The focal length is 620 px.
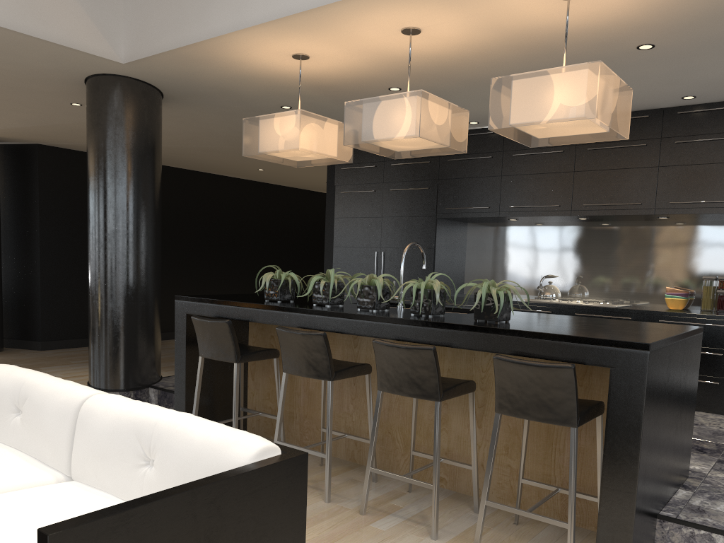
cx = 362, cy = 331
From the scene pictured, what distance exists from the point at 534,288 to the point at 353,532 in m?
4.31

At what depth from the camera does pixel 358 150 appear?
7.18 meters

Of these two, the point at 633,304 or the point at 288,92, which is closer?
the point at 288,92

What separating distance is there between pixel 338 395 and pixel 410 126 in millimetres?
1825

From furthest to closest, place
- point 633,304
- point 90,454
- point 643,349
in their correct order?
point 633,304, point 643,349, point 90,454

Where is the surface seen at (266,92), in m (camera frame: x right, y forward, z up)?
(-0.80, 5.26, 2.01)

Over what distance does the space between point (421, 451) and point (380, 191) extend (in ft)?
12.8

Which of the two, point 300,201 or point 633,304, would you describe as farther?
point 300,201

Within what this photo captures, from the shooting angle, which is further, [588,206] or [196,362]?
[588,206]

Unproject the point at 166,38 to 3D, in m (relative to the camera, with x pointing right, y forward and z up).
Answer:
(-1.34, 4.27, 2.00)

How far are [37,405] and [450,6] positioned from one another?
2.85m

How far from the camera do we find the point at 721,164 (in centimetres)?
498

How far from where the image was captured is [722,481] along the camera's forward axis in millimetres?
3440

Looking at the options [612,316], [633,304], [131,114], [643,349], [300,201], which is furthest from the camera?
[300,201]

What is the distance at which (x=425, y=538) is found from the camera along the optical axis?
3092 mm

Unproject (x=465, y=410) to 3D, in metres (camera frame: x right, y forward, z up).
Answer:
(0.61, 3.67, -0.47)

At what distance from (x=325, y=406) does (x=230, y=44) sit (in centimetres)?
250

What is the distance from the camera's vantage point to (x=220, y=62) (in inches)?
177

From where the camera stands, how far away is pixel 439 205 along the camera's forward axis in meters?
6.58

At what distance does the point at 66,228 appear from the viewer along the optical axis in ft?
28.1

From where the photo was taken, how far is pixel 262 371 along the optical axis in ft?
15.5

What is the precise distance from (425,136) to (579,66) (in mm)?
891

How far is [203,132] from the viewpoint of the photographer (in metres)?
7.03
